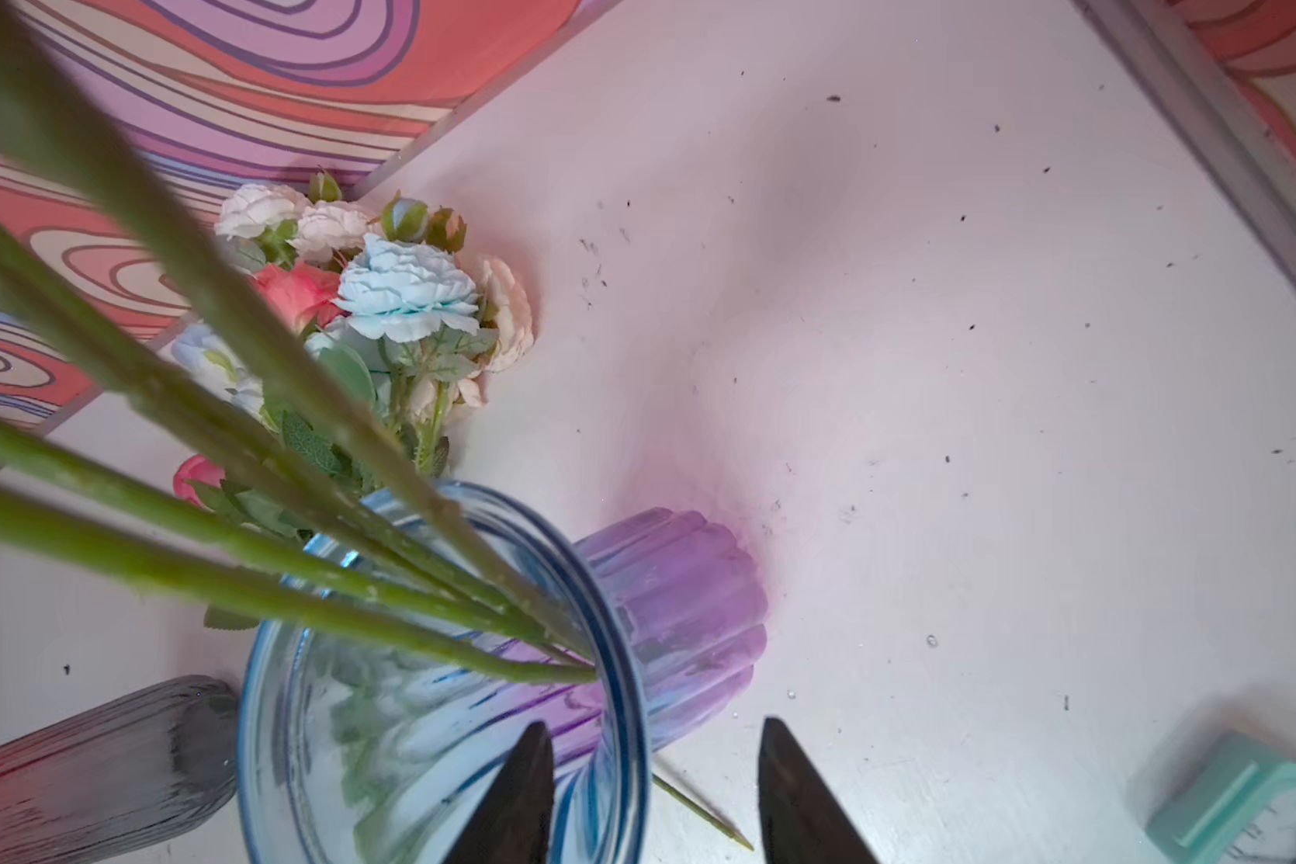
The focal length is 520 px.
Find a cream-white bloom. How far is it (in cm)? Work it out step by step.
Pixel: (258, 206)
Edges: (215, 226), (295, 190)
Size in the image = sqrt((295 - 215)^2 + (226 - 190)^2) = 88 px
Actual size: about 6.6 cm
Distance = focal length * actual size / size in the image = 520 * 6.6 / 88 = 39.0 cm
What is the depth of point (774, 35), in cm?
34.2
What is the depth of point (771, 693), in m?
0.29
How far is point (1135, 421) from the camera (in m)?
0.25
